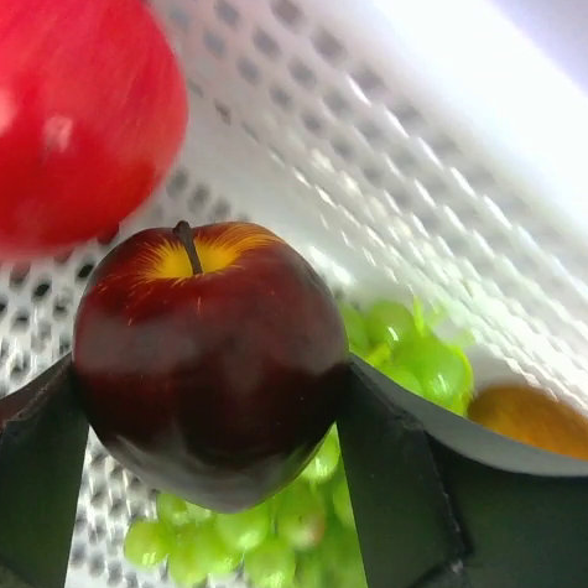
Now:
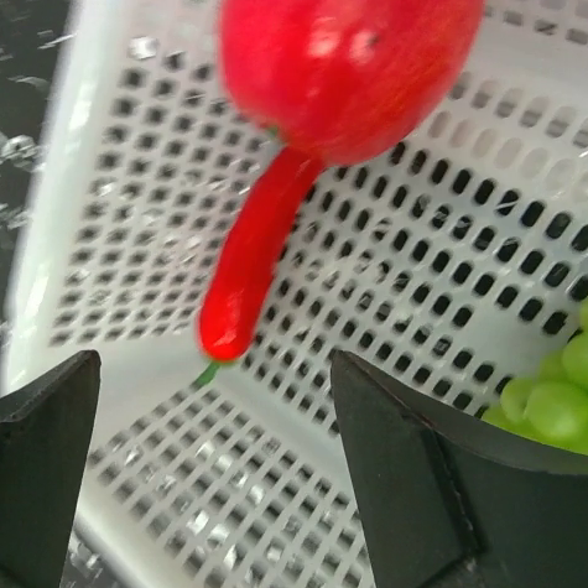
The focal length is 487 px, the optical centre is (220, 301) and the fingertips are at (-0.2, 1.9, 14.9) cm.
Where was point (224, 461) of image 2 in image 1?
out of view
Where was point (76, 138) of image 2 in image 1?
out of view
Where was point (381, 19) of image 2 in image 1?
[79, 112]
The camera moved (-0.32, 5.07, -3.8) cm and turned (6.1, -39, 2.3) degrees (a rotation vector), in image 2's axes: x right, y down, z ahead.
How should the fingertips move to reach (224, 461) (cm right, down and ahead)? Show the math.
In image 1: out of view, so can't triangulate
Depth: about 24.3 cm
Right of the camera = (x - centre x) * depth / focal length = (224 - 220) * 24.3 / 487 = 0.2 cm
Down from the camera = (y - centre y) * depth / focal length = (461 - 301) * 24.3 / 487 = 8.0 cm
From the fingertips = (right, down, depth) - fingertips = (0.2, 8.0, 24.3) - (-0.2, 1.9, 14.9) = (0.4, 6.1, 9.4) cm
Between the fingers? no
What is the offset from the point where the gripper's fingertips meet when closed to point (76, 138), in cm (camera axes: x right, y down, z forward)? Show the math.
In image 1: out of view, so can't triangulate
Depth: about 17.9 cm
Right of the camera = (x - centre x) * depth / focal length = (76 - 220) * 17.9 / 487 = -5.3 cm
Down from the camera = (y - centre y) * depth / focal length = (138 - 301) * 17.9 / 487 = -6.0 cm
From the fingertips = (right, down, depth) - fingertips = (-5.3, -6.0, 17.9) - (-0.2, 1.9, 14.9) = (-5.1, -7.9, 3.0) cm
Between the fingers? no
